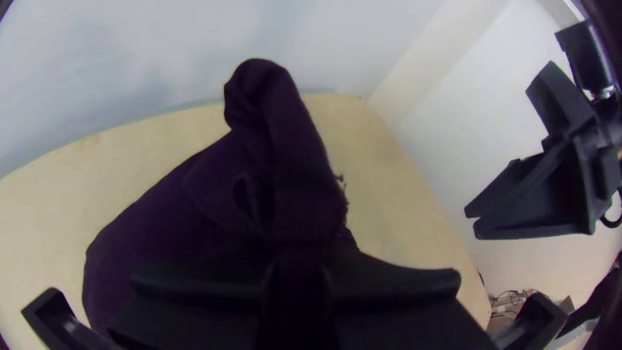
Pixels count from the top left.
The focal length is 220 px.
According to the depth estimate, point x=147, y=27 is 0.192 m from the camera.
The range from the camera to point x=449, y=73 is 1.156 m.
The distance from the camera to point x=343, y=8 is 0.353 m.
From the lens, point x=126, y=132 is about 0.251 m away.
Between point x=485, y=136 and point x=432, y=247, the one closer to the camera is point x=432, y=247.
